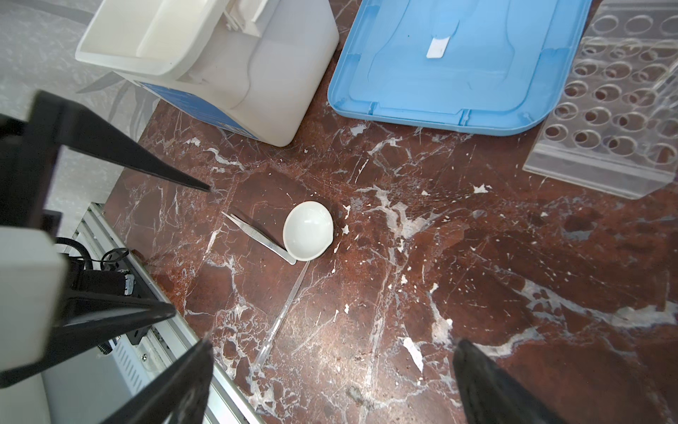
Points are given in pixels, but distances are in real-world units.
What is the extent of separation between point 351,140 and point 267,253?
0.180m

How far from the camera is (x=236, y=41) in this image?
0.742 ft

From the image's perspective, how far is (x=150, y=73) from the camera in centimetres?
20.7

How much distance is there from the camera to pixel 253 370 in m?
0.287

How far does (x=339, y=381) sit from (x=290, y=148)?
282mm

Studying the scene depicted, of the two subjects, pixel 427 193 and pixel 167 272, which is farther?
pixel 167 272

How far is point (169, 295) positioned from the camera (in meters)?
0.385

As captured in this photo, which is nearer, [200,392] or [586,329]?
[200,392]

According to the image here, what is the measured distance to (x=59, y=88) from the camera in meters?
0.498

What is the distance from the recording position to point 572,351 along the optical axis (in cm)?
17.8

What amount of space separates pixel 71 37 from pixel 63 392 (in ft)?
2.133

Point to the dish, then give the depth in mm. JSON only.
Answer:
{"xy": [308, 231], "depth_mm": 288}

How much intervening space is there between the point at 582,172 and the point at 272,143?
0.332 m

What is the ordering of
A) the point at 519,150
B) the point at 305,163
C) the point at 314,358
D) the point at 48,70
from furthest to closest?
the point at 48,70 → the point at 305,163 → the point at 314,358 → the point at 519,150

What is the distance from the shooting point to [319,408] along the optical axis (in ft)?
0.800

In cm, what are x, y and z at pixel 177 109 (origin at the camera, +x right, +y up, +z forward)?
(-34.0, 21.6, 53.1)

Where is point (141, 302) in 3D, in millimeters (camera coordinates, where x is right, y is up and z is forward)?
(-138, -61, 175)

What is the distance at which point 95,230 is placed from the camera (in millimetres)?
550
